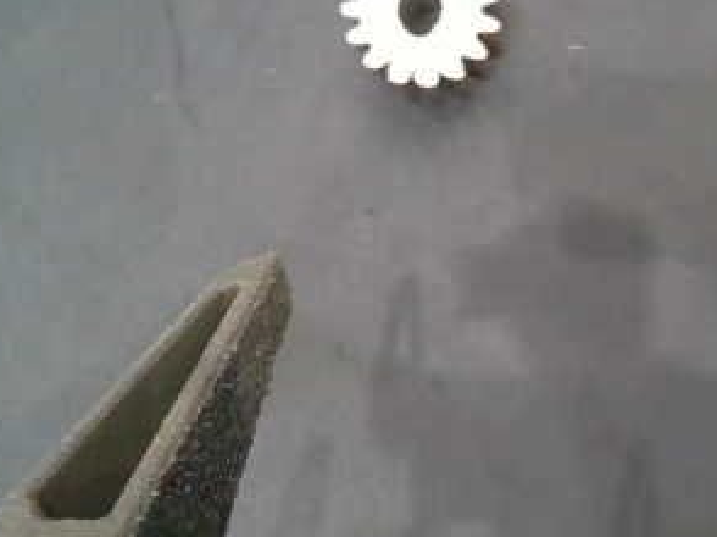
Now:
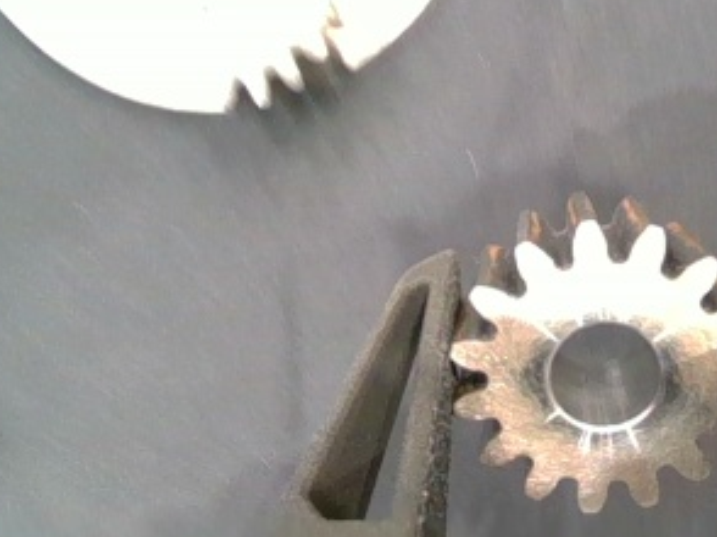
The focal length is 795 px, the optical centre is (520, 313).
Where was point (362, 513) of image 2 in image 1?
on the gripper
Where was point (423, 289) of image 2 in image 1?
on the gripper
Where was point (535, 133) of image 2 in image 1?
out of view
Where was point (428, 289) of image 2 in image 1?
on the gripper
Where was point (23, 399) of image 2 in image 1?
out of view
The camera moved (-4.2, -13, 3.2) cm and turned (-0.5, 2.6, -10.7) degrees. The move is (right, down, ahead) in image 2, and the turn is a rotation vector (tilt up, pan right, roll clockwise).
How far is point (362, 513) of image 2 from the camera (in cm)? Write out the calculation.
Same point in image 1: it moves with the camera, so can't triangulate
Estimated depth ≈ 8.4 cm
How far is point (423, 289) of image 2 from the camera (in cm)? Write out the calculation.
Same point in image 1: it moves with the camera, so can't triangulate
Estimated depth ≈ 10.8 cm
